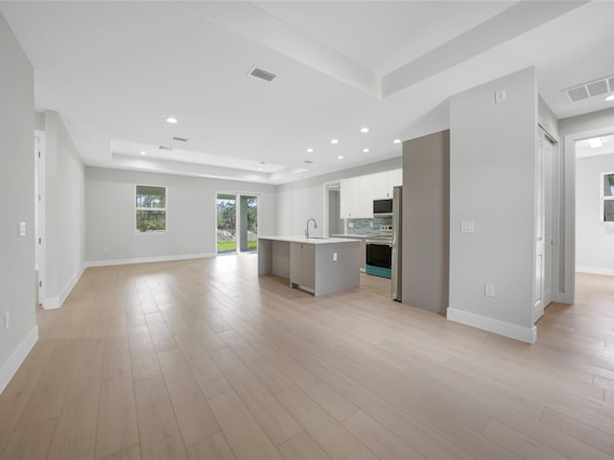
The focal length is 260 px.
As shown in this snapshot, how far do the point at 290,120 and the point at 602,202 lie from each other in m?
7.04

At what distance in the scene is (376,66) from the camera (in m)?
3.00

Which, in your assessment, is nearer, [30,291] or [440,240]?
[30,291]

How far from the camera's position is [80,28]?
1.97 metres

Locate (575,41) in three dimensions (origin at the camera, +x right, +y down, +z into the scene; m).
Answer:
(2.24, -1.58, 2.25)

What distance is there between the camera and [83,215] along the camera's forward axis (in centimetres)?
639

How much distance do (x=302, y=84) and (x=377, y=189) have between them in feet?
13.1

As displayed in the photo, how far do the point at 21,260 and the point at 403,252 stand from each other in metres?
4.12

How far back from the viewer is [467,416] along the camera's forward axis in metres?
1.57

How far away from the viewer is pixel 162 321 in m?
2.98

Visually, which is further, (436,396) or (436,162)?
(436,162)

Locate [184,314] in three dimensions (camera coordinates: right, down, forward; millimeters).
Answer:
(-1558, 1073, 3213)

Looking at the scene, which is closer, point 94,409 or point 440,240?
point 94,409

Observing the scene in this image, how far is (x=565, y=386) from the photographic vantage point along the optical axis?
74.9 inches

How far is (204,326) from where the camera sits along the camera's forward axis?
285 cm

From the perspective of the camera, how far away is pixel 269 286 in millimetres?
4693

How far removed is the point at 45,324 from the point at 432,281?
4656mm

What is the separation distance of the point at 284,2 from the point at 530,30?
1967mm

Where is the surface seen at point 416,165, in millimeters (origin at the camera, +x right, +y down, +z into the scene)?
(1468, -866, 3538)

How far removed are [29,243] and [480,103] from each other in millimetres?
4700

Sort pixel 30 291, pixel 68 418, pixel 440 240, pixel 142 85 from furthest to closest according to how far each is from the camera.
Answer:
pixel 440 240 → pixel 142 85 → pixel 30 291 → pixel 68 418

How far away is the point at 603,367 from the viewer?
2.17m

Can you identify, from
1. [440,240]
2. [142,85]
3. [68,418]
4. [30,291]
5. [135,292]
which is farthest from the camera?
[135,292]
